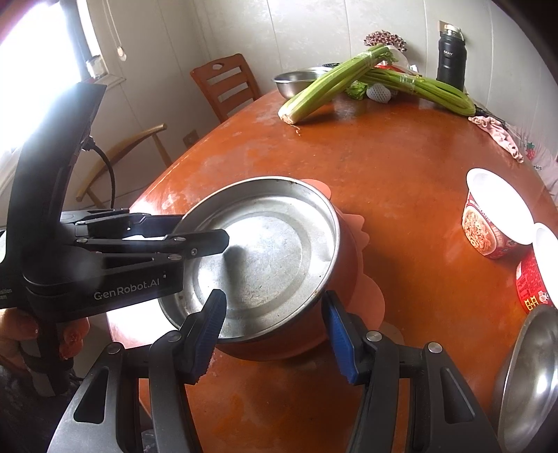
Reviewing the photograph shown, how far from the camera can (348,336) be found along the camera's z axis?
0.259 feet

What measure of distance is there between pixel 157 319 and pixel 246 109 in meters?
0.51

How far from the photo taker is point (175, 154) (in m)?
1.06

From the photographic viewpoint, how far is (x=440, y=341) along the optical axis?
121mm

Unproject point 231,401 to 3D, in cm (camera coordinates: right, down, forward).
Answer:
(-3.3, 12.6, 12.7)

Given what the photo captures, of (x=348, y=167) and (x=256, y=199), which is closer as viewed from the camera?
(x=256, y=199)

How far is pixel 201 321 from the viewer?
89mm

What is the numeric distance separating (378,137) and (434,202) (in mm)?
163

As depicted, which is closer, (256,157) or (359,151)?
(359,151)

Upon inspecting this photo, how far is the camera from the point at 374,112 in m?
0.38

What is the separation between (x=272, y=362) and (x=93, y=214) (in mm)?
176

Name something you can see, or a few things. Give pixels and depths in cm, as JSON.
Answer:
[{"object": "scratched steel plate", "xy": [264, 251], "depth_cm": 15.6}, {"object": "orange bowl", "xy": [348, 264], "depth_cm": 12.9}]

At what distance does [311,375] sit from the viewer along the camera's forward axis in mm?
132

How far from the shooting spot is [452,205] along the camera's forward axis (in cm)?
19.8

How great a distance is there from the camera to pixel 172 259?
9.2 cm

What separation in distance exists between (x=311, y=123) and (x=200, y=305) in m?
0.37

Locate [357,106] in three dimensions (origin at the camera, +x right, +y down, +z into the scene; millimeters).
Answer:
(193, -305, 405)

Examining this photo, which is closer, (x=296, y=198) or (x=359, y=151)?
(x=296, y=198)
